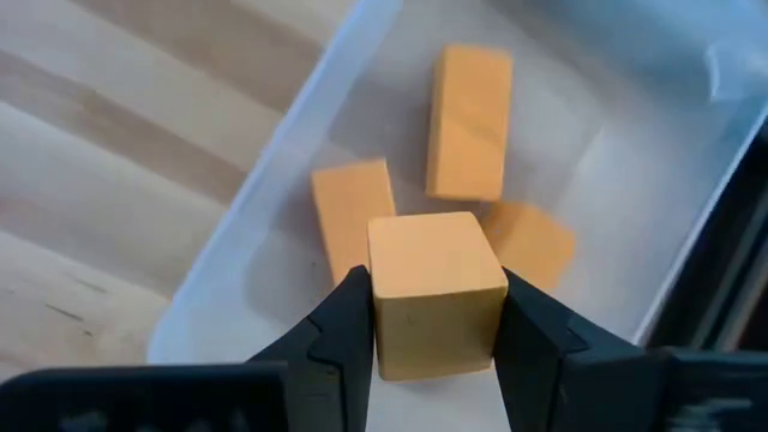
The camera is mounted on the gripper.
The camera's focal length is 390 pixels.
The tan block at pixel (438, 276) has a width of 2.9cm.
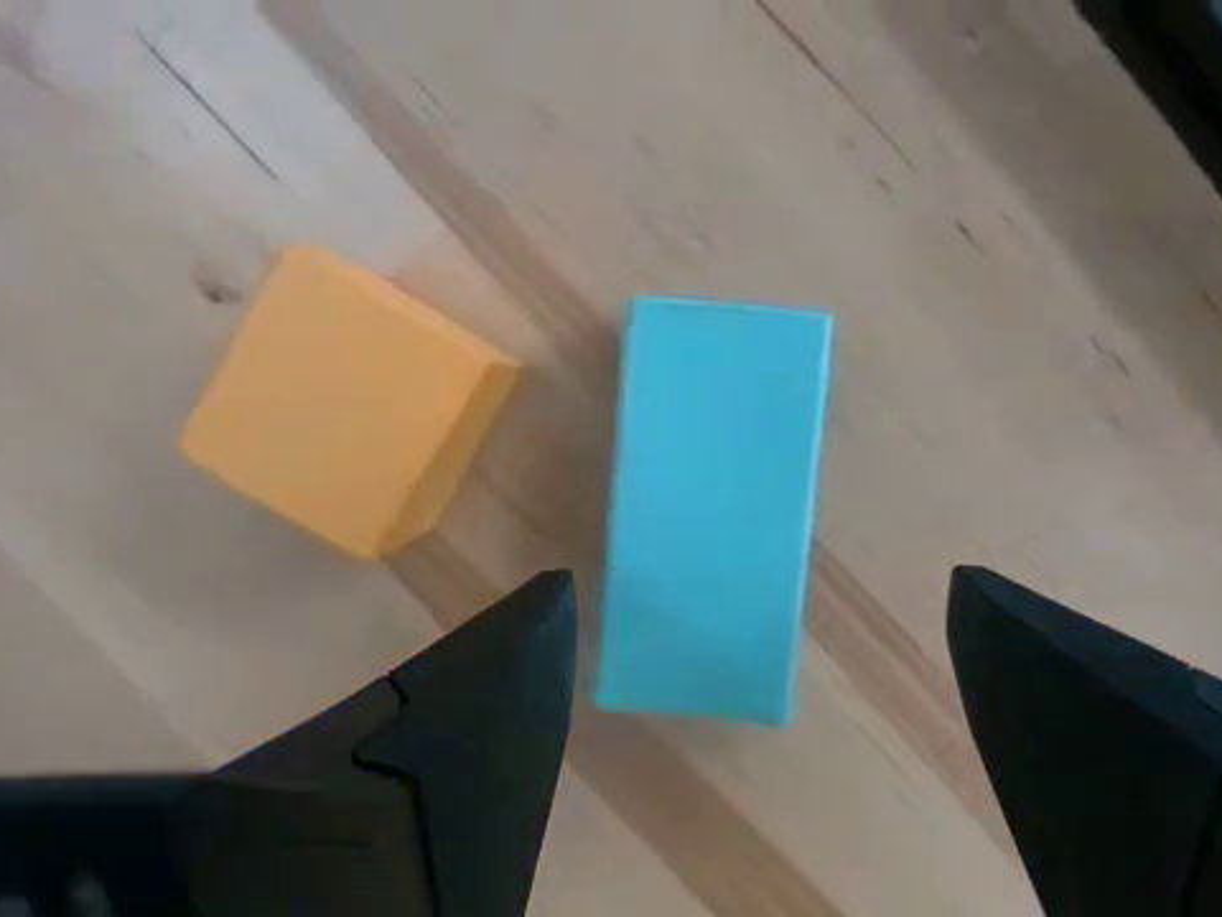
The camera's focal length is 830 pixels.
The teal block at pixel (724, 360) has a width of 2.8cm.
